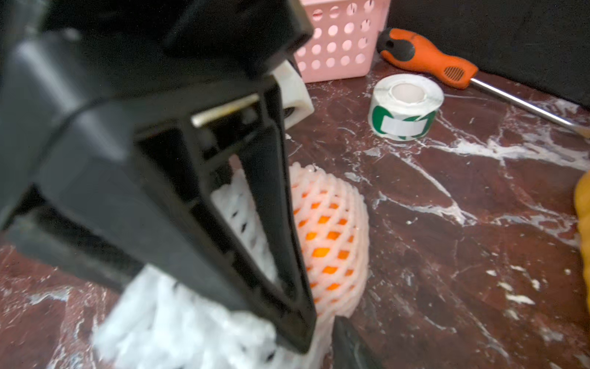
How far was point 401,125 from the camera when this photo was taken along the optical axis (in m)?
0.22

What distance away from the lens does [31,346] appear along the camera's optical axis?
14.2 centimetres

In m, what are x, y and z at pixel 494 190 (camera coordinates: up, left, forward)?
(-0.004, -0.144, 0.199)

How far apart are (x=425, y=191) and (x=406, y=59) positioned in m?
0.15

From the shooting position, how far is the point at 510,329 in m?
0.15

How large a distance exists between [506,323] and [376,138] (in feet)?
0.48

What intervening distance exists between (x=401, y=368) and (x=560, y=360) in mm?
78

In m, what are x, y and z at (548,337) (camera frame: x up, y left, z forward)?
(-0.076, -0.132, 0.145)

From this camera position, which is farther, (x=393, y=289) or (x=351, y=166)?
(x=351, y=166)

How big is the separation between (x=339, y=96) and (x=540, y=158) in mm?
168

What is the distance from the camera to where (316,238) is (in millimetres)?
95

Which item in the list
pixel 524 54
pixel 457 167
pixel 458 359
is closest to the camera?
pixel 458 359

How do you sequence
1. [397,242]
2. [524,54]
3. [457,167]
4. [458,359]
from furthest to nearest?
1. [524,54]
2. [457,167]
3. [397,242]
4. [458,359]

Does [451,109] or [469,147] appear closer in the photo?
[469,147]

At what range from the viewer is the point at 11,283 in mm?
164

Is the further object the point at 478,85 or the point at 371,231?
the point at 478,85

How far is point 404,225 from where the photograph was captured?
18.4 centimetres

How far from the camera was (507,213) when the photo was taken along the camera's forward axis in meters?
0.19

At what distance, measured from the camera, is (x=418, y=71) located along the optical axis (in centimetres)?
27.9

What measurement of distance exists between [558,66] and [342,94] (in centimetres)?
17.4

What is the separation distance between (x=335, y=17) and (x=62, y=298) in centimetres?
30.0

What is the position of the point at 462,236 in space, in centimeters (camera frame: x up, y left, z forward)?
(-3.3, -11.0, 17.9)

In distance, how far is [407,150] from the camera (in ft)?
0.73
